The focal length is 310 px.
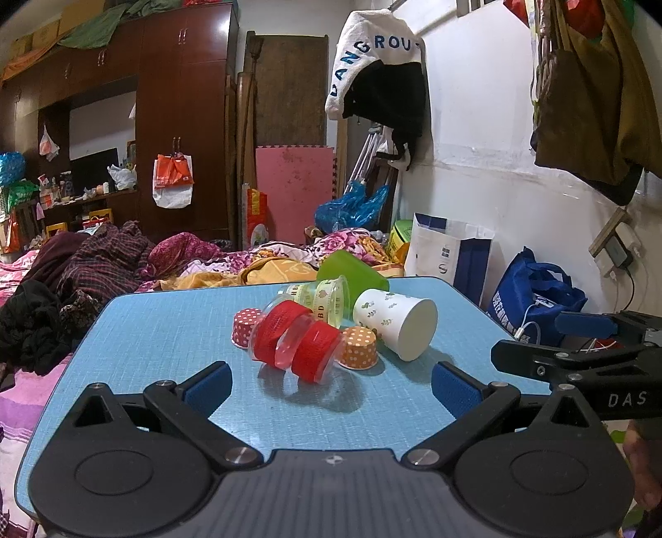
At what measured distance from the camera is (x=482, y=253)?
0.794 metres

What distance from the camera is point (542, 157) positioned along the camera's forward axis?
419 mm

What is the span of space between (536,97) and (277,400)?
637 millimetres

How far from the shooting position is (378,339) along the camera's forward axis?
1.059 feet

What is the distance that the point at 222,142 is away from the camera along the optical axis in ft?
6.426

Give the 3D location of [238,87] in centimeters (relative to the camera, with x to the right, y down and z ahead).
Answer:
(-77.8, -174.9, 207.2)

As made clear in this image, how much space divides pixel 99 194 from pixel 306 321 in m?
2.637

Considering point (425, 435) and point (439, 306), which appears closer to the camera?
point (425, 435)

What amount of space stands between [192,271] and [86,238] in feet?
1.649

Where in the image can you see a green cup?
(352, 275)

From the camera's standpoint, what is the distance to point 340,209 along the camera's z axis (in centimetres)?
151.8

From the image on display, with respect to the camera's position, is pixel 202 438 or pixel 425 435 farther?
pixel 425 435

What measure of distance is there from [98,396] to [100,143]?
3199 millimetres

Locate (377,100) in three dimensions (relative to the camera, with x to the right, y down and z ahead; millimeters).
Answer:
(190, -812, 1089)

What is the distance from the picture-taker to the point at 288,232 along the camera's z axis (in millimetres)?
2681

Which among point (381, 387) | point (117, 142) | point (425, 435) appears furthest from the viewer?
point (117, 142)

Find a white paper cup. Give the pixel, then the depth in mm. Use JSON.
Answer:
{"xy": [395, 327], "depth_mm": 295}

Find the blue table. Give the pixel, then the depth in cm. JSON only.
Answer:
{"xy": [157, 344], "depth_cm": 31.4}

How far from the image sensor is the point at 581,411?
63mm

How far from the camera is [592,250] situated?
19.03 inches

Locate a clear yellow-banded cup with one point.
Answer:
(319,298)
